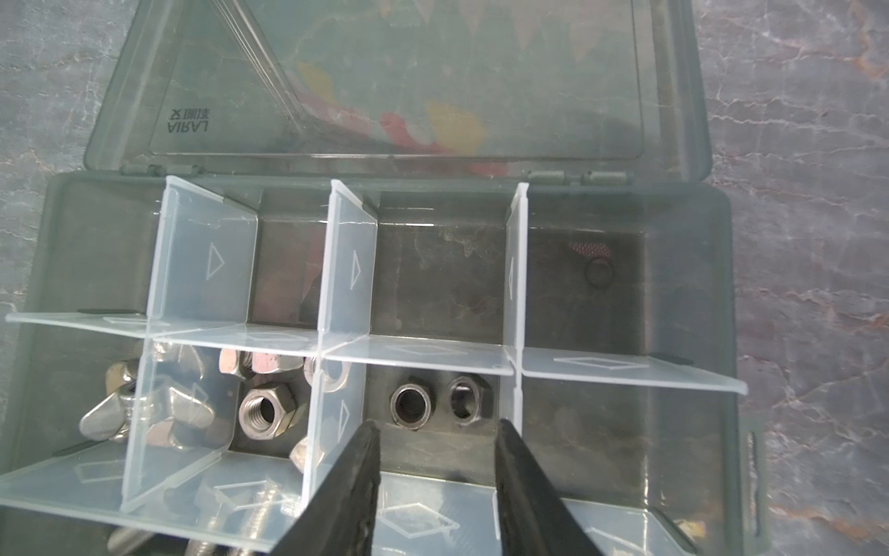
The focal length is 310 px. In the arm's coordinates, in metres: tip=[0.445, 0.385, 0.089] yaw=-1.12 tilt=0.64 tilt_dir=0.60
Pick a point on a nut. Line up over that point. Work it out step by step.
Nut: at (266, 412)
Spot straight below the gripper: (448, 394)
Offset right in the picture ≈ -0.098 m
Offset up in the picture ≈ -0.010 m
Picture right, in the arm's axes = (cos(yaw), sin(yaw)) = (cos(-1.12), sin(-1.12)) = (0.436, -0.900)
Picture up, in the arm's axes = (-sin(yaw), cos(yaw)) = (0.900, 0.436)
Move = offset right · picture right + offset up · picture up = -0.098 · (0.436, -0.900) + (-0.010) · (0.900, 0.436) = (-0.052, 0.084) m
Goal = tip + move = (0.445, 0.385) + (-0.052, 0.084) = (0.393, 0.469) m
Distance to move = √((-0.052)² + 0.084²) = 0.099 m
Lined up already (within 0.02 m)? 0.099 ≥ 0.02, so no
